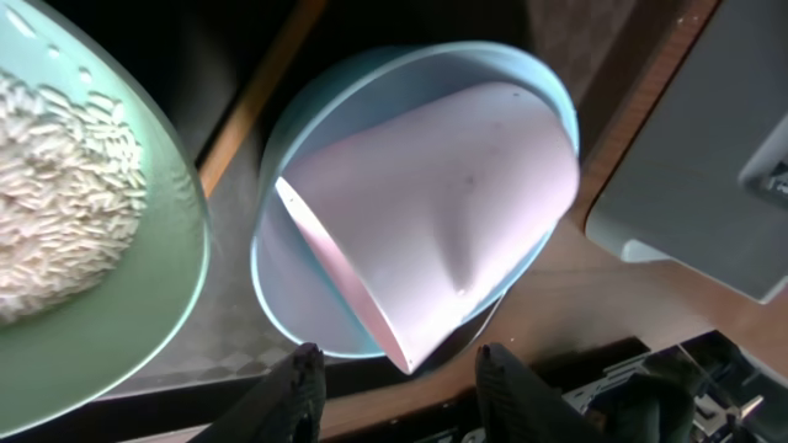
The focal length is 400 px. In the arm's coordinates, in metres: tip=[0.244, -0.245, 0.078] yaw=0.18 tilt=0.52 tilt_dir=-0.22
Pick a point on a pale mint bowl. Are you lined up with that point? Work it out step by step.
Pale mint bowl: at (78, 348)
Where the gripper would land: (292, 192)
Gap right in the image ≈ -0.074 m
Gap up in the image ≈ -0.013 m
Image right, in the arm's axes = (cos(yaw), sin(yaw)) = (cos(0.18), sin(0.18)) = (0.984, 0.179)
Image up, in the arm's axes = (-sin(yaw), cos(yaw)) = (-0.179, 0.984)
Move = gap right × image right + gap up × image up = -0.074 × (0.984, 0.179) + (-0.013) × (-0.179, 0.984) = (-0.070, -0.026) m
New position = tip + move = (0.244, -0.245) + (-0.070, -0.026) = (0.174, -0.271) m
Distance to move = √((-0.070)² + (-0.026)²) = 0.075 m
Lined up (within 0.02 m)? 0.075 ≥ 0.02, so no
